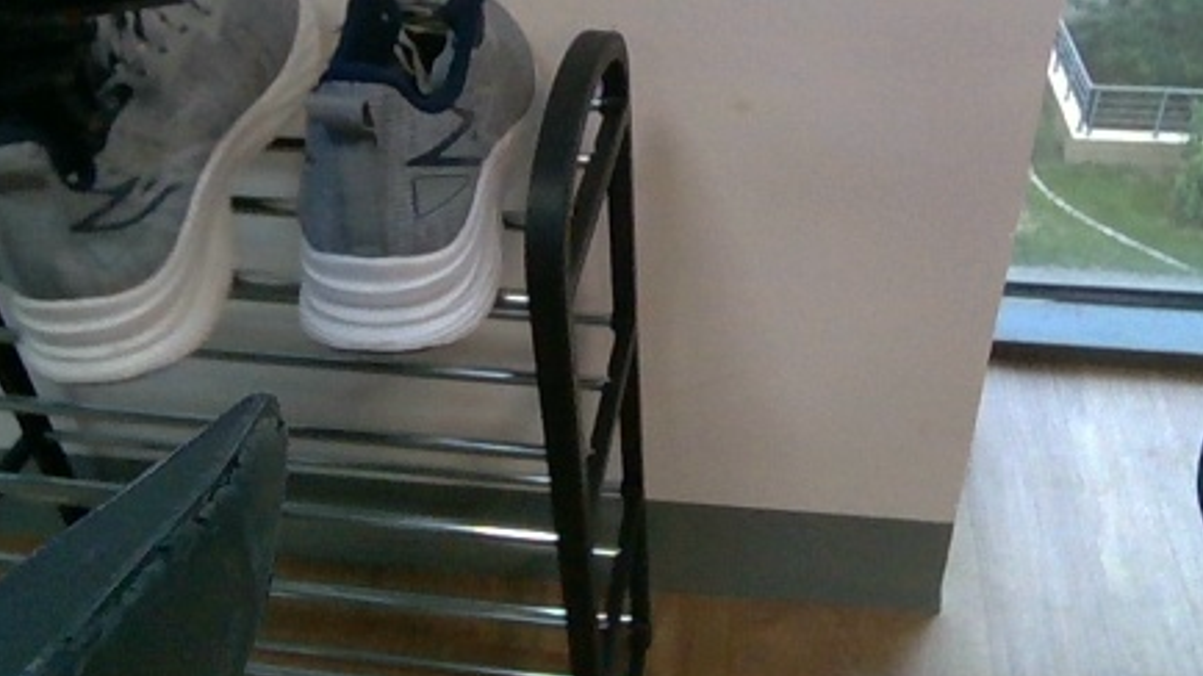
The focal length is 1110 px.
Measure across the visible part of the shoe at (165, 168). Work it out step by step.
Physical span ≈ 17.2 cm
Edges: (9, 303), (320, 35)
Apparent span = sqrt((320 - 9)^2 + (303 - 35)^2) = 411 px
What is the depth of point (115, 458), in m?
0.837
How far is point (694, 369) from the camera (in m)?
0.748
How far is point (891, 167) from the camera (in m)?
0.647
